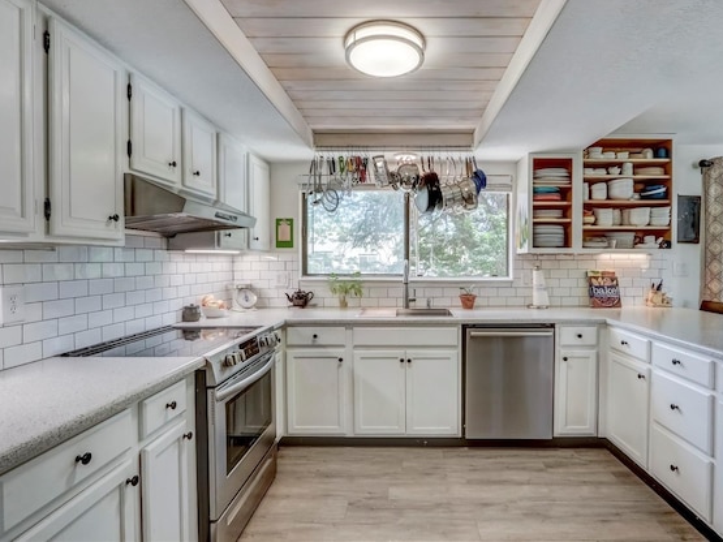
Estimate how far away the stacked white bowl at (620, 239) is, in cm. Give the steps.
Endpoints: (607, 240), (635, 240)
Physical span ≈ 22.4 cm
Span in the image = 635 - 607 = 28 px
Focal length ≈ 380 px
Depth = focal length × physical span / span in the image = 380 × 22.4 / 28 = 304.0 cm
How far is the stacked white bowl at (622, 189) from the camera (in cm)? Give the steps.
Endpoints: (607, 189), (634, 189)
Physical span ≈ 20.6 cm
Span in the image = 634 - 607 = 27 px
Depth = focal length × physical span / span in the image = 380 × 20.6 / 27 = 289.9 cm
